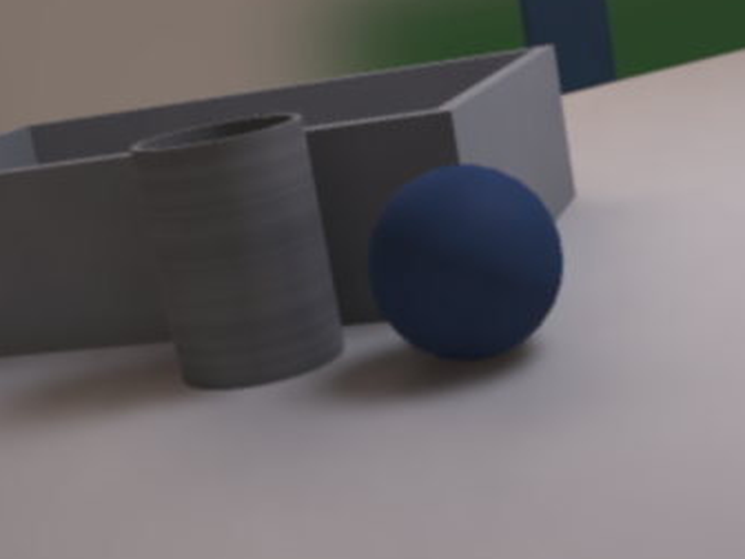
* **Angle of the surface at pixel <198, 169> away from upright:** 0 degrees
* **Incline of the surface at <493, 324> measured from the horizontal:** 62 degrees
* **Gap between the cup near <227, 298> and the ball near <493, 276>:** 0.021 meters
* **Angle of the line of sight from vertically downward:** 77 degrees
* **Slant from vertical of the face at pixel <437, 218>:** 41 degrees
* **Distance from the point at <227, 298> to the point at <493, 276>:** 0.085 meters
